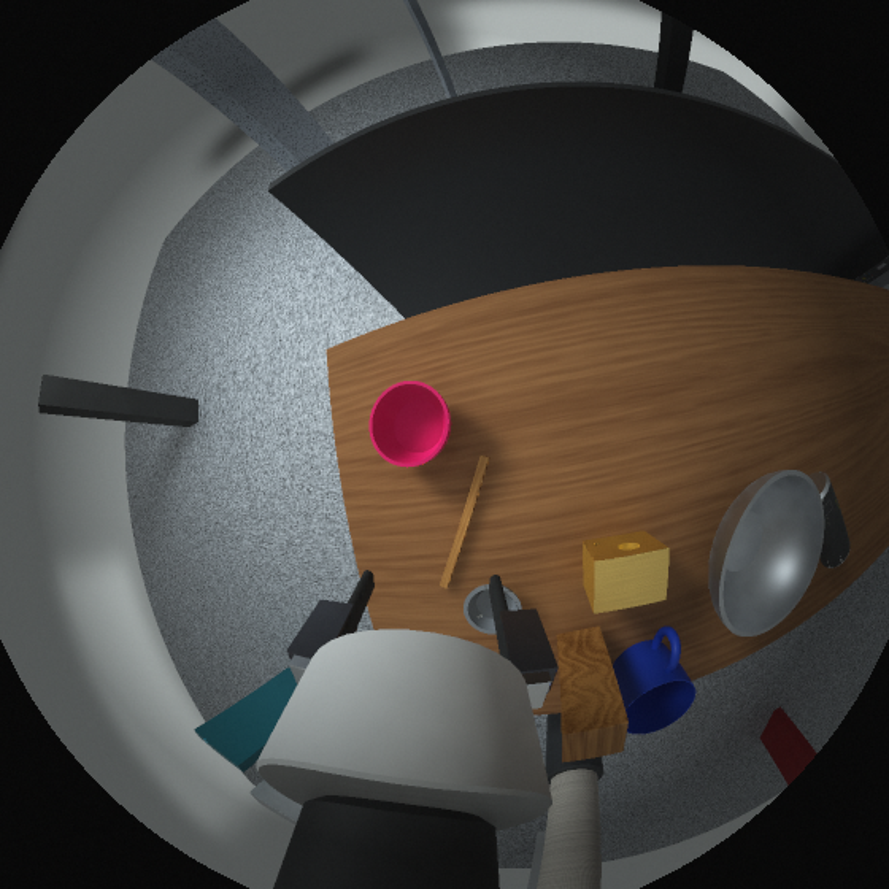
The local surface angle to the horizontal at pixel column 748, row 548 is 1°.
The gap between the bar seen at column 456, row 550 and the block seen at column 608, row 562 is 112 millimetres.
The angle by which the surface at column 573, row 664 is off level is 90°.
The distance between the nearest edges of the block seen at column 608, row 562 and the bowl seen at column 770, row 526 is 51 millimetres.
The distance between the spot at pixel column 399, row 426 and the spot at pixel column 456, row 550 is 139 millimetres.
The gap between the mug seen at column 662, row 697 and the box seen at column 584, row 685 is 20 millimetres.
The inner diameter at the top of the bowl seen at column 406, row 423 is 74 millimetres.
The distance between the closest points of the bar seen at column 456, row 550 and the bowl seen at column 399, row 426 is 34 millimetres.
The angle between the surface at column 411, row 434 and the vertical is 90°.
